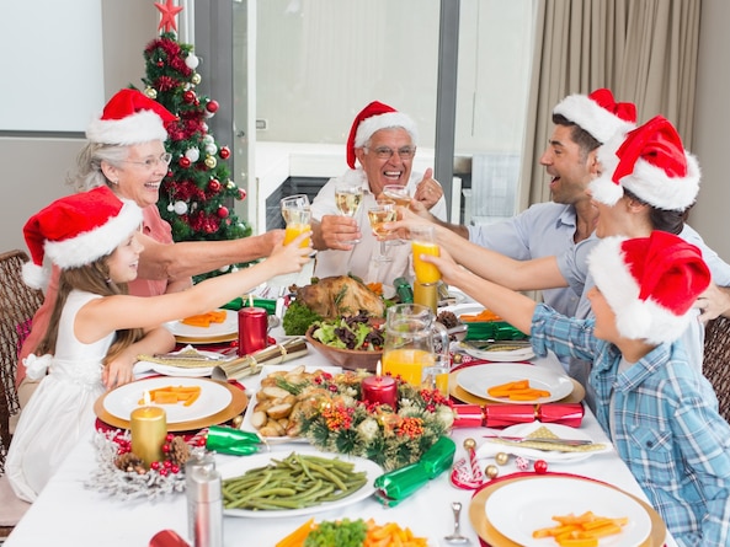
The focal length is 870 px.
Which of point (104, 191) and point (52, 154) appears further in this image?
point (52, 154)

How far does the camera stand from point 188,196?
14.1 ft

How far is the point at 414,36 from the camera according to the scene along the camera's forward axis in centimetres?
507

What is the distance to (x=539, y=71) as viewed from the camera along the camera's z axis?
471cm

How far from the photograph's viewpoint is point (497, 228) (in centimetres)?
321

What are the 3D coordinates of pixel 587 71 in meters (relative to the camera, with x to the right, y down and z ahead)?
(1.19, -1.08, 4.68)

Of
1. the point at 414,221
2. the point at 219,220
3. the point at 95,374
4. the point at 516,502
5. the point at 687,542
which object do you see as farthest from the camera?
the point at 219,220

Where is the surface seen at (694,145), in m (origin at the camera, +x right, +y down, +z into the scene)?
(1.71, -0.66, 4.53)

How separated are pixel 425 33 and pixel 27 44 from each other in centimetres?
222

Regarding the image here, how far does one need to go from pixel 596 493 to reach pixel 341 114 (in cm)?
399

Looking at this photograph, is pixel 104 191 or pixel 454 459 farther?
pixel 104 191

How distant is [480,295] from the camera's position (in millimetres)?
2316

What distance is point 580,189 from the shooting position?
2.93 metres

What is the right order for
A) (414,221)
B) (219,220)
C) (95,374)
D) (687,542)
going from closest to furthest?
(687,542), (95,374), (414,221), (219,220)

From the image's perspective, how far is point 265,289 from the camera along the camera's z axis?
3.19m

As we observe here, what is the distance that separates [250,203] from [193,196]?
90 cm

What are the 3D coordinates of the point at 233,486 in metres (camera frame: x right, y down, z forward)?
(-0.22, 0.35, 1.42)

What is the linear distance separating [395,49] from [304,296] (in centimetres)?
304

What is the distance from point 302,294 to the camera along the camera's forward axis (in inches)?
95.1

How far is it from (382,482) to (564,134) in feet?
6.20

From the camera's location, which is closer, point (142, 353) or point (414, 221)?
point (142, 353)

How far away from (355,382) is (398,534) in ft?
1.78

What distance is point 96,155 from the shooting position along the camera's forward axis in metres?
2.89
